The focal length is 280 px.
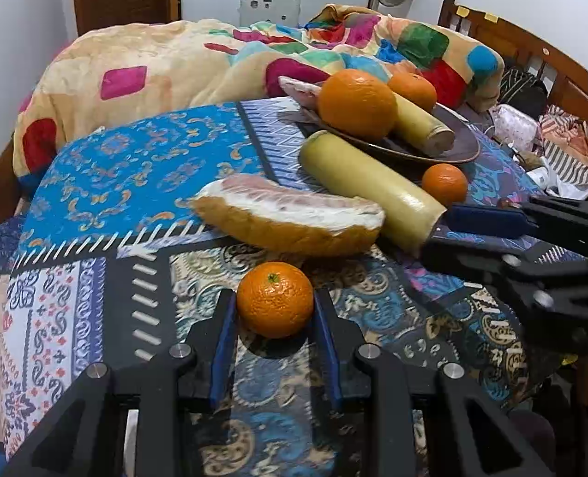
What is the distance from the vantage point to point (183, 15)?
4.446 ft

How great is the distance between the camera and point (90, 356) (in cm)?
10.2

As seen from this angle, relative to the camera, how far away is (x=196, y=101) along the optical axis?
0.405m

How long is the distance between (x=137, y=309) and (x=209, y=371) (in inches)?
2.92

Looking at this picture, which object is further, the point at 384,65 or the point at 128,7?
the point at 128,7

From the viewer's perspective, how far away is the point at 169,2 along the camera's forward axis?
1.218 meters

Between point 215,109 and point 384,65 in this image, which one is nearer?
point 215,109

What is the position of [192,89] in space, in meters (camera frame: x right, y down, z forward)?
(-0.170, -0.252, 0.411)

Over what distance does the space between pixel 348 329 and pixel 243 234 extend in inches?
2.86

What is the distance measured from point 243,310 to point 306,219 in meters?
0.049

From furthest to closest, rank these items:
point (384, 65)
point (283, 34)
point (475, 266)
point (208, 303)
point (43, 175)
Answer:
1. point (283, 34)
2. point (384, 65)
3. point (43, 175)
4. point (208, 303)
5. point (475, 266)

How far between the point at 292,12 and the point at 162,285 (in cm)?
177.5

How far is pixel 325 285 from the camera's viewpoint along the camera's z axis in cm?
14.6

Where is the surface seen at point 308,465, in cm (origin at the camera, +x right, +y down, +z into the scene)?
(0.7, 8.8, 8.4)

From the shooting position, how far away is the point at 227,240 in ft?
0.522

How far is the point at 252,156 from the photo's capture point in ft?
0.715

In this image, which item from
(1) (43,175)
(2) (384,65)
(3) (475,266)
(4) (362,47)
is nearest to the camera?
(3) (475,266)

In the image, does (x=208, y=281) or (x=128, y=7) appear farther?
(x=128, y=7)

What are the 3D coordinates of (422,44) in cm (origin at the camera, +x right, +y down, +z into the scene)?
(36.5, -52.7, 58.9)

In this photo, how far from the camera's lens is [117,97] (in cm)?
37.9

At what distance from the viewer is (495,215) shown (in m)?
0.139

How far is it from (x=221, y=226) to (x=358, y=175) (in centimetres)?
8.6

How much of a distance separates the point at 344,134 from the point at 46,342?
0.798ft
